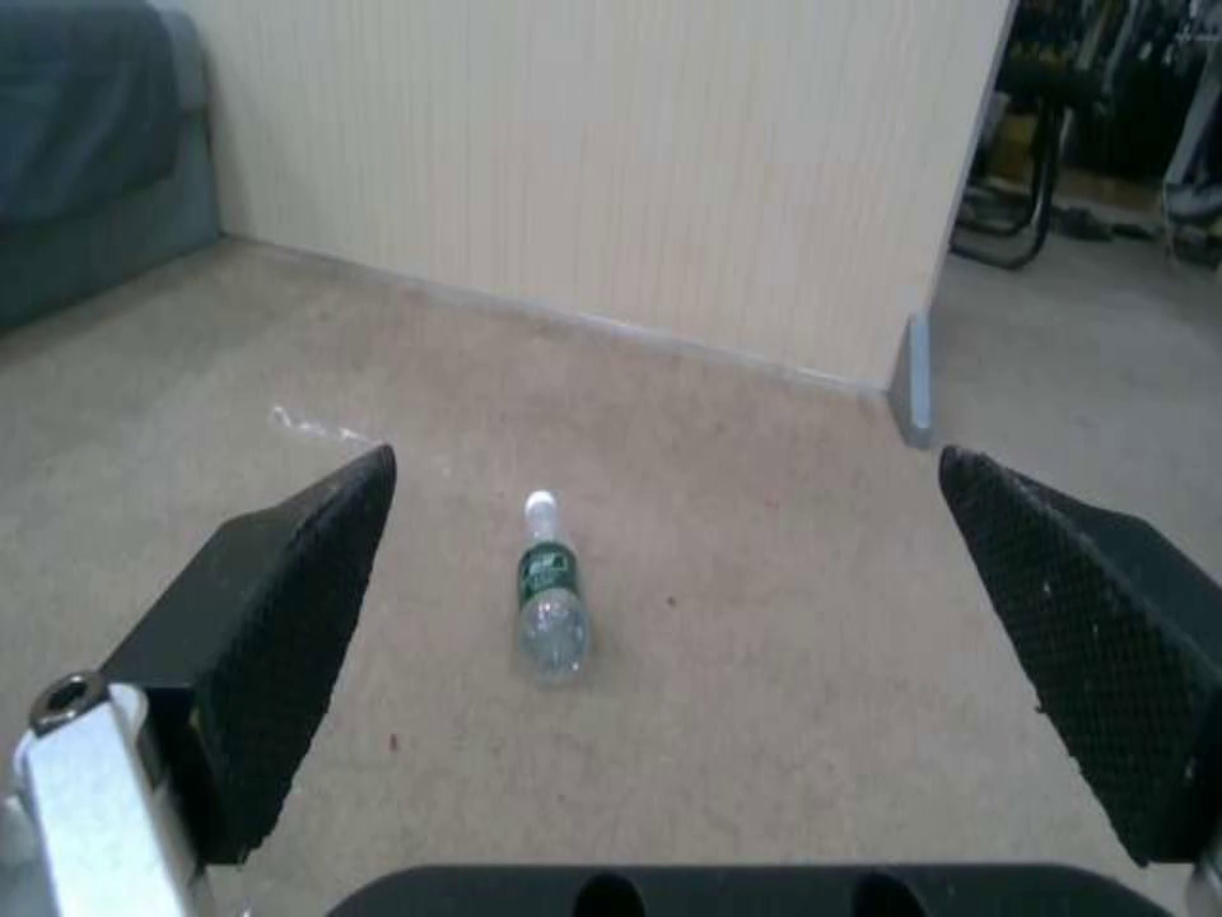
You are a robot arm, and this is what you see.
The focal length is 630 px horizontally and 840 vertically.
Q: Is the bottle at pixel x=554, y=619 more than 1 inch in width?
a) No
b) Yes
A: b
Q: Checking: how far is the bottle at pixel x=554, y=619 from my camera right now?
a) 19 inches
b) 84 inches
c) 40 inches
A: a
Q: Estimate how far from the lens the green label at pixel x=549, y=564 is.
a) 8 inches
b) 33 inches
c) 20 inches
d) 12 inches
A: c
